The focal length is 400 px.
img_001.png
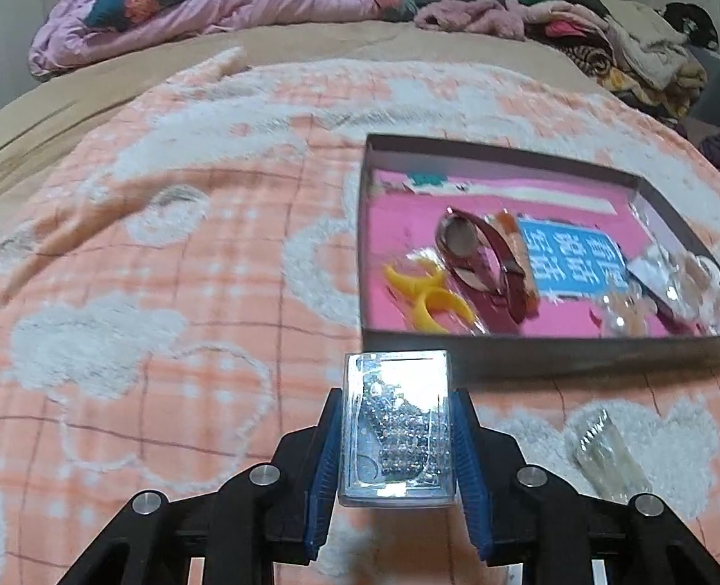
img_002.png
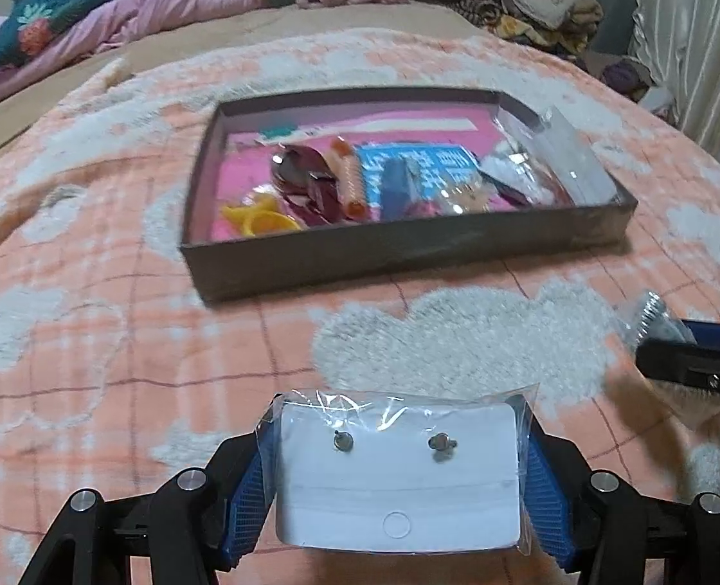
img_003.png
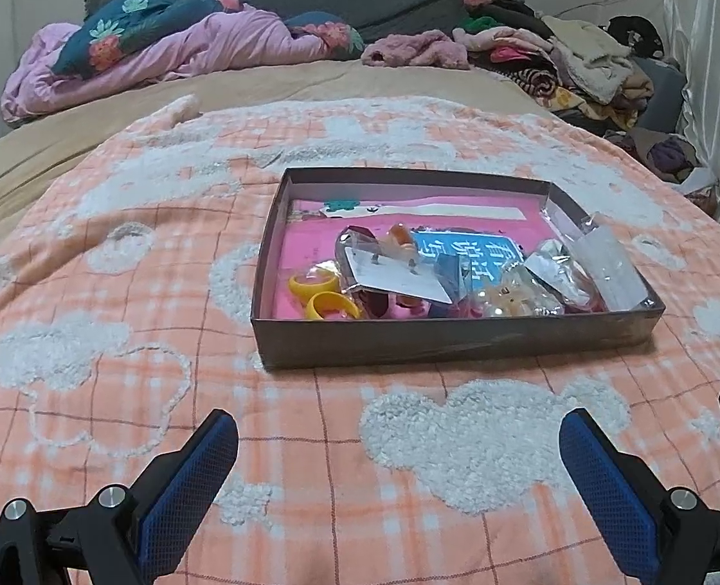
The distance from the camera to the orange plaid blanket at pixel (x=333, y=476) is 19.2cm.
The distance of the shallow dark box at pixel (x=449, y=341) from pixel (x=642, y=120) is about 195.8cm.
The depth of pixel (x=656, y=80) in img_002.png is 117.5cm.
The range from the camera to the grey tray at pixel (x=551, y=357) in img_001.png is 18.8cm.
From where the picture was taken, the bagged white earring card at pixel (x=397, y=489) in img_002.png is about 9.1cm away.
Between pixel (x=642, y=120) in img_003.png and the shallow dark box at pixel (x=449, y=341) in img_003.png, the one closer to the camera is the shallow dark box at pixel (x=449, y=341) in img_003.png.
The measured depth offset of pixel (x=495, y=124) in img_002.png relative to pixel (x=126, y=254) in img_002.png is 15.3cm.
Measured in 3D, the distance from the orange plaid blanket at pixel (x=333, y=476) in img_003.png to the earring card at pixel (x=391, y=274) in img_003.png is 12.1cm.
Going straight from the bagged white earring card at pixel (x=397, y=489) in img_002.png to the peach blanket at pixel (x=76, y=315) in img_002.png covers 21.8cm.
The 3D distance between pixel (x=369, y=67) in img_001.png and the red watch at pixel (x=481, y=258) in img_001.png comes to 55.3cm.
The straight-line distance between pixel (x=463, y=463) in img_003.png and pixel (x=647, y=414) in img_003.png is 14.8cm.
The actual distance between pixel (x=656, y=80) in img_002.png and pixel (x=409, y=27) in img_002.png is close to 121.9cm.
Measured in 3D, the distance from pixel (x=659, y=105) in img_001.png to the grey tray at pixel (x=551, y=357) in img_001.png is 186.7cm.
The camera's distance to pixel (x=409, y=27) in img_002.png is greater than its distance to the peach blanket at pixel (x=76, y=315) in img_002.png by 65.1cm.
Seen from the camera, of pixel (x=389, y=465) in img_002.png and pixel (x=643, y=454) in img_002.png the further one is pixel (x=643, y=454) in img_002.png.
